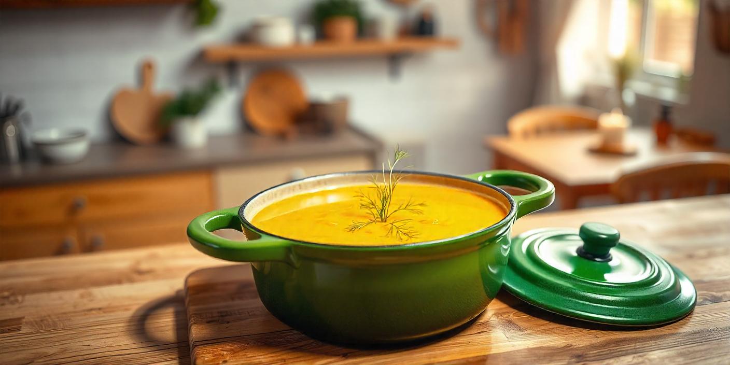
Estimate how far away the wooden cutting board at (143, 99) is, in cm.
281.4
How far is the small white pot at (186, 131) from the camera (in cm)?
269.1
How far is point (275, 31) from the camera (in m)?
2.750
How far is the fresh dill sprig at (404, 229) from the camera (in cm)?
63.9
